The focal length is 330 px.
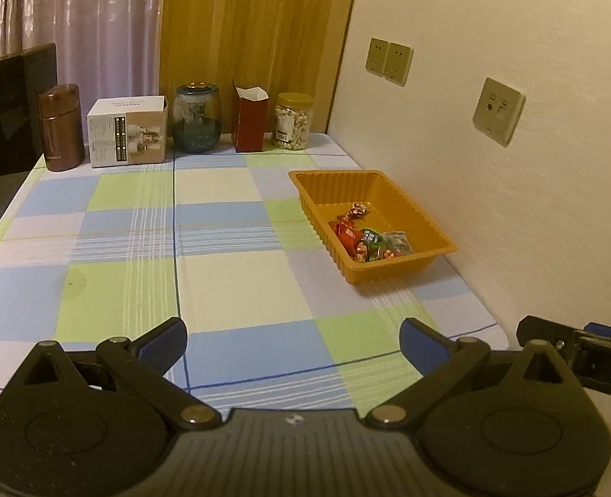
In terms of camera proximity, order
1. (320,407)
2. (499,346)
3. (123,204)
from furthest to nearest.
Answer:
(123,204) > (499,346) > (320,407)

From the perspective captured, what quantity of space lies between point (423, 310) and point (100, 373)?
46.6 cm

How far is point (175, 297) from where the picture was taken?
0.419m

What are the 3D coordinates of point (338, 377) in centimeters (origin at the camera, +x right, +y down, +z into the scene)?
(4.0, 15.3, 36.7)

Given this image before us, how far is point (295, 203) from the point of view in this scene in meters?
0.648

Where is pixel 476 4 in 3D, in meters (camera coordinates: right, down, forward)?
(0.304, -0.419, 0.390)

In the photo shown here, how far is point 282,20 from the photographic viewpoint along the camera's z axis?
2.314 ft

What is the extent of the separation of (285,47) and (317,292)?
0.673 meters

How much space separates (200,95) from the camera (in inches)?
26.21

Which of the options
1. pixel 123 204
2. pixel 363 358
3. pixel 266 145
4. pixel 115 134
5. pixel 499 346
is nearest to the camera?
pixel 363 358

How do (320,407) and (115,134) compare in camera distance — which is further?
(115,134)

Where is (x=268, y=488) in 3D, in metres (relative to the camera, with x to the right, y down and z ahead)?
(-0.005, 0.038, 0.042)

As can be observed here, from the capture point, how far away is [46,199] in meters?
0.518

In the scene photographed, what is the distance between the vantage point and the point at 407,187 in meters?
0.669

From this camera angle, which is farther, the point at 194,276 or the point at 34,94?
the point at 34,94

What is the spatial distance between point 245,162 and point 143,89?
3.531 feet

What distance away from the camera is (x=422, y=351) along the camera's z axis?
0.118 metres

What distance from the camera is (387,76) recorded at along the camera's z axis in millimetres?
667

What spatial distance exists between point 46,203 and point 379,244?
660mm

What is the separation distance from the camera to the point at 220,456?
4.8 cm

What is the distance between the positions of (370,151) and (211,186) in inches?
15.71

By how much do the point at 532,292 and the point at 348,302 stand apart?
0.291 meters

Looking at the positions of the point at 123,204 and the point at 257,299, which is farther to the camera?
the point at 123,204
